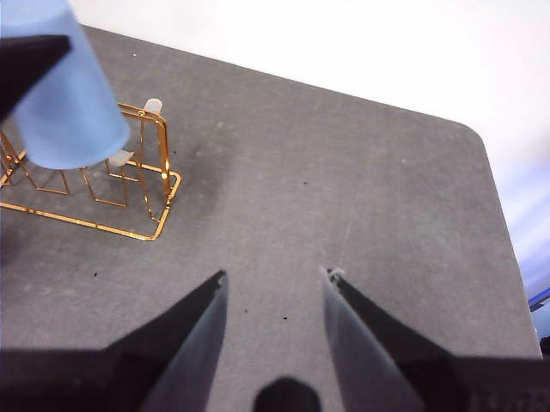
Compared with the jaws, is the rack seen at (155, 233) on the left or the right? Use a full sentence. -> With the gripper as reference, the rack seen at (155, 233) sits to the left.
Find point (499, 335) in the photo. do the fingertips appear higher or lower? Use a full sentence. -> In the photo, the fingertips appear higher than point (499, 335).
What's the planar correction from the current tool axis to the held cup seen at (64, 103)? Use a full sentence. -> Lining up the fingers on the held cup seen at (64, 103) means moving them 12.1 cm to the left and 4.7 cm up.
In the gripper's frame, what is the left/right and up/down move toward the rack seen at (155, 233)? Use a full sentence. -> Aligning the claw with the rack seen at (155, 233) in the gripper frame takes 17.2 cm to the left and 15.8 cm down.
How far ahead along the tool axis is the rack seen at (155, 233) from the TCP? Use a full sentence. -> Only counting the approach direction, the rack seen at (155, 233) is forward of the fingertip plane by 36.8 cm.
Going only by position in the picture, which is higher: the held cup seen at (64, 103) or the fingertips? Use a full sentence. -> The held cup seen at (64, 103) is higher in the picture.
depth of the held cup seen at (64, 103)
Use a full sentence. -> Along the camera's viewing axis, the held cup seen at (64, 103) is 21.7 cm out.
